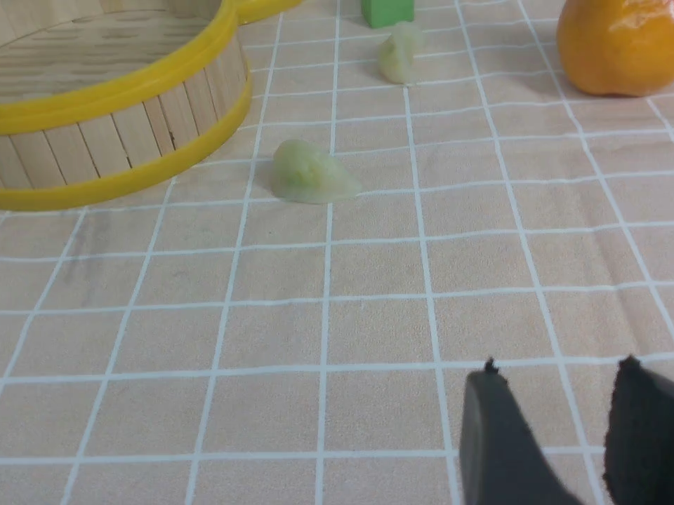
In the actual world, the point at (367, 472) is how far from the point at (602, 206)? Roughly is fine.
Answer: 0.19 meters.
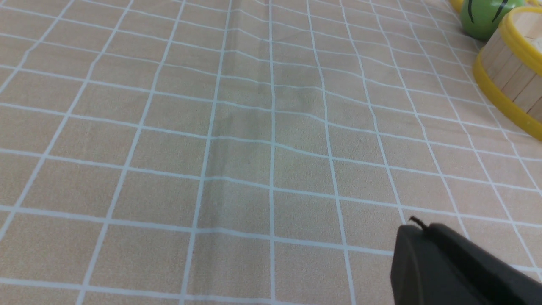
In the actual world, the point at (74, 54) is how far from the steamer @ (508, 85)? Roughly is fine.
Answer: 0.41 meters.
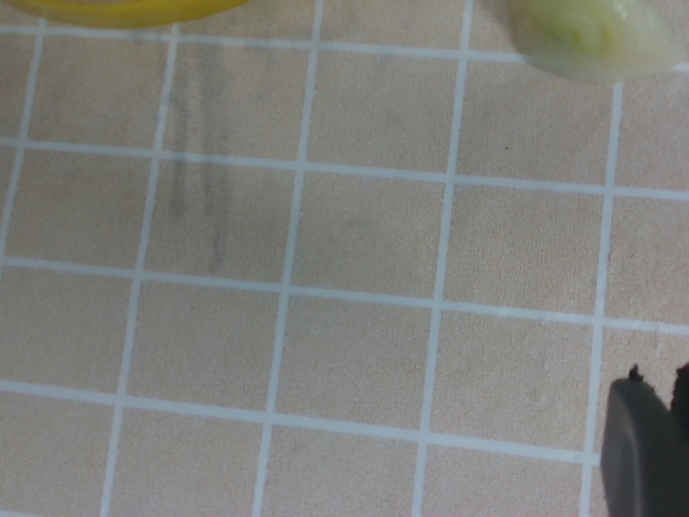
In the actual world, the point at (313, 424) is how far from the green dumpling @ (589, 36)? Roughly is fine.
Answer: 0.14 meters.
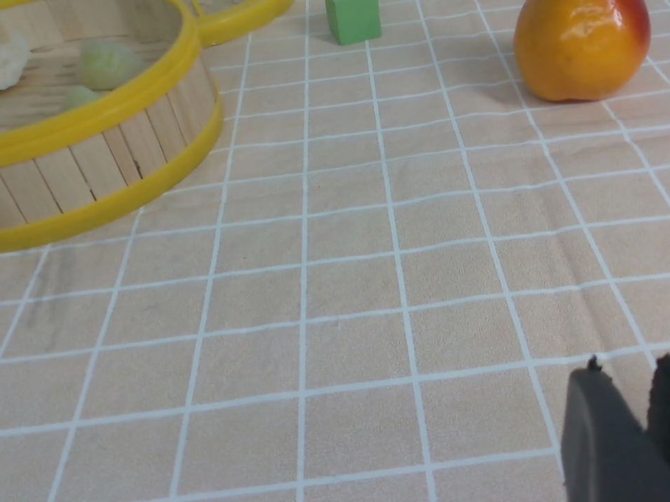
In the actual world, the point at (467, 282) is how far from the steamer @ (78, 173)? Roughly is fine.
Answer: 0.22 meters.
